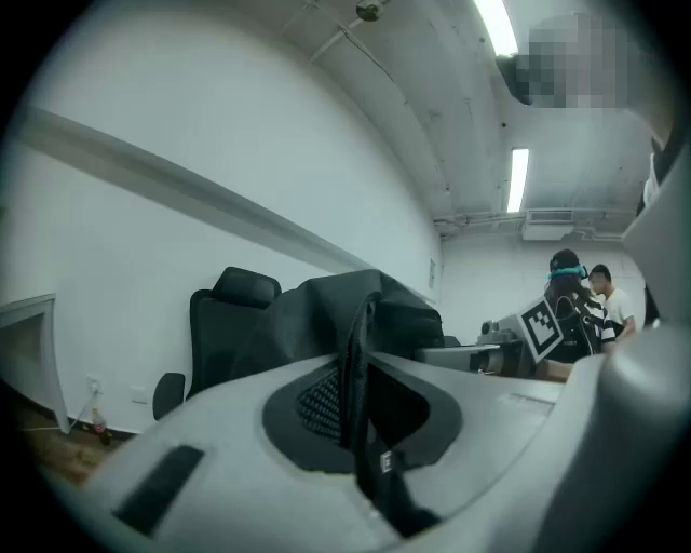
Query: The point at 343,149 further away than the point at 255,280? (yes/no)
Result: yes
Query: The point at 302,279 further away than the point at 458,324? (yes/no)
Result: no
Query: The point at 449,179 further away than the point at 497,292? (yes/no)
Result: no
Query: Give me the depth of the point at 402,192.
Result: approx. 1.96 metres
